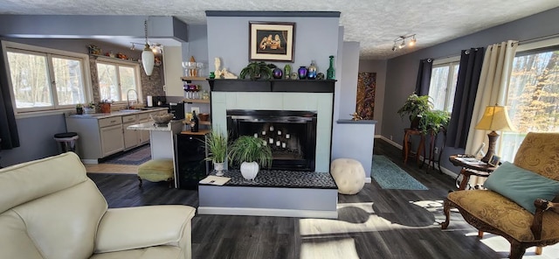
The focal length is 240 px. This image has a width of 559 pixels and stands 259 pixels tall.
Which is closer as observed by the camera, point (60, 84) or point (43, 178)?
point (43, 178)

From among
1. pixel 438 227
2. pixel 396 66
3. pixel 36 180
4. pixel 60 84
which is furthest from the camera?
pixel 396 66

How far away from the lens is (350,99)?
4.71 meters

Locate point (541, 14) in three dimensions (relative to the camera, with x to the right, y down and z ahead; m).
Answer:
(2.99, -1.31, 2.71)

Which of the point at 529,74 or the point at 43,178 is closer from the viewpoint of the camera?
the point at 43,178

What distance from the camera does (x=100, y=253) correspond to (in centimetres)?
140

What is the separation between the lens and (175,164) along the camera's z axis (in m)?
3.33

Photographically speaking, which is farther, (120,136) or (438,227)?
(120,136)

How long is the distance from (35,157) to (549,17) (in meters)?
7.28

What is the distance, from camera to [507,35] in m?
3.12

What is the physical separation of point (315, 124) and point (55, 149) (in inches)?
180

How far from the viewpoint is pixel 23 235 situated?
1139 millimetres

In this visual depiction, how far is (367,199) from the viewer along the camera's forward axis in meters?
3.18

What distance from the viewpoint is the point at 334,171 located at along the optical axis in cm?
329

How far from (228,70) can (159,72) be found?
15.2 feet

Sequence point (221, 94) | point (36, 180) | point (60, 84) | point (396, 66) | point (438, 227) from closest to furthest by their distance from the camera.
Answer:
point (36, 180) < point (438, 227) < point (221, 94) < point (60, 84) < point (396, 66)

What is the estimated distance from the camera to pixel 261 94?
3061mm

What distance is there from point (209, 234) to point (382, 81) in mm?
6405

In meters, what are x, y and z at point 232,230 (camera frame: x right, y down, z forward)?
(-0.48, 1.03, 2.42)

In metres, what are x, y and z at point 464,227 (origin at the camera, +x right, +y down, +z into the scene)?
(1.97, 1.04, 2.53)

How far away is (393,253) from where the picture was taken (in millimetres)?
2107

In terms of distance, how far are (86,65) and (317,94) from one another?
476cm

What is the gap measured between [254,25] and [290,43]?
1.64 feet
